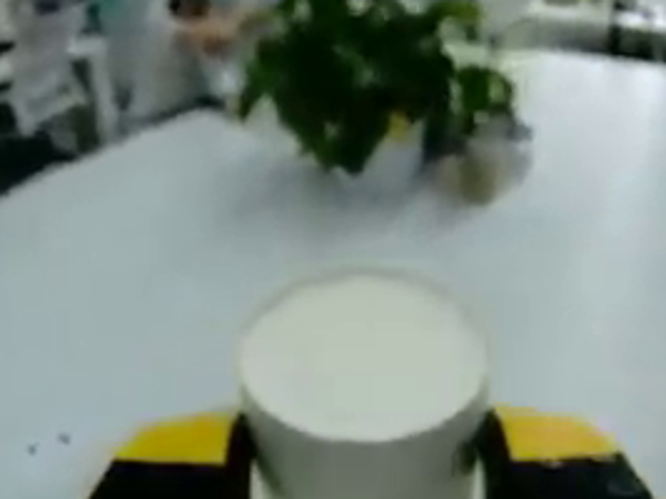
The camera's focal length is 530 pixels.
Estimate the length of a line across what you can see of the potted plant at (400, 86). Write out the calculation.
True size ≈ 33.0 cm
Edge pixels: (264, 34), (488, 120)
Size in the image = √((488 - 264)² + (120 - 34)²) = 240 px
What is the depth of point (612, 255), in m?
0.60
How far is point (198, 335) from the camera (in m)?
0.51
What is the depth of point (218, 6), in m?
1.50
